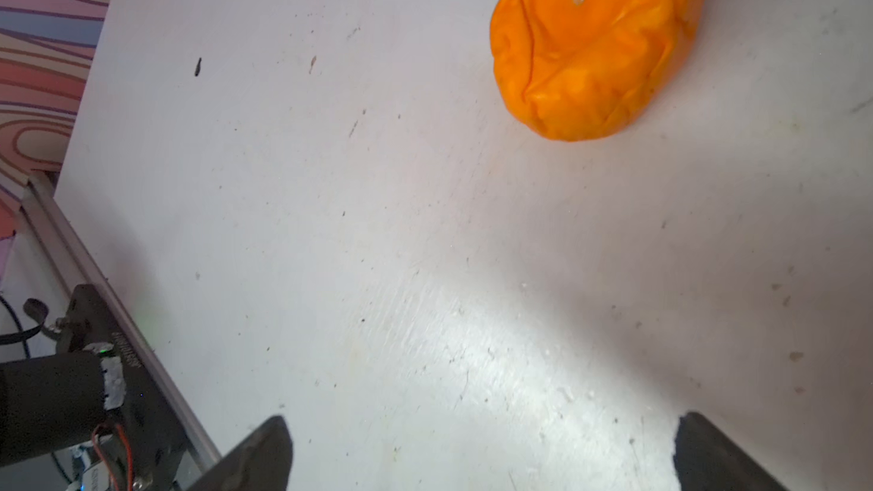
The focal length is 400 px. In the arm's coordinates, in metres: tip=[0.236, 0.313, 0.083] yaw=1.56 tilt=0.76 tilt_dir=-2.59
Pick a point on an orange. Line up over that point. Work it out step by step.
Orange: at (596, 15)
Where the gripper would land: (570, 374)
Offset right in the image ≈ 0.025 m
Offset up in the image ≈ 0.109 m
Image right, in the arm's axes = (cos(yaw), sin(yaw)) = (cos(1.56), sin(1.56)) = (0.011, 1.000)
Image up, in the arm's axes = (-sin(yaw), cos(yaw)) = (-1.000, 0.011)
Move = offset right * image right + offset up * image up = 0.025 * (0.011, 1.000) + 0.109 * (-1.000, 0.011) = (-0.109, 0.026) m
New position = tip + move = (0.236, 0.313) + (-0.109, 0.026) = (0.127, 0.339) m
Length of the move = sqrt((-0.109)^2 + 0.026^2) = 0.112 m
Lined up to begin with (within 0.02 m)? 0.112 >= 0.02, so no
